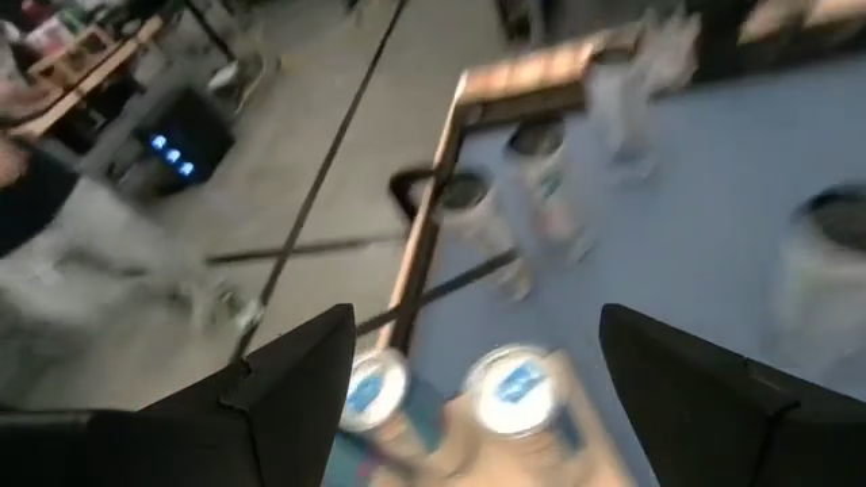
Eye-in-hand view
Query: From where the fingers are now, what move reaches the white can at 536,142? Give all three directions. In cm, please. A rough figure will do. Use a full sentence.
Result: I can touch the white can at 536,142 with my fingertips by moving 8 centimeters to the right, 1 centimeter up and 32 centimeters forward.
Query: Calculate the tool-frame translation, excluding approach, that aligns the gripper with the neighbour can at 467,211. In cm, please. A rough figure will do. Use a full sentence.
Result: To center the neighbour can at 467,211 on the tool axis, the gripper moves 2 centimeters to the right and 5 centimeters down.
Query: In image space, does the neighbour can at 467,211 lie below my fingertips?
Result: No.
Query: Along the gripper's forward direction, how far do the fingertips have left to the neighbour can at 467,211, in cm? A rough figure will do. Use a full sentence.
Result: The fingertips would come level with the neighbour can at 467,211 after a forward move of 28 centimeters.
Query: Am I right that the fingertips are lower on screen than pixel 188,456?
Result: No.
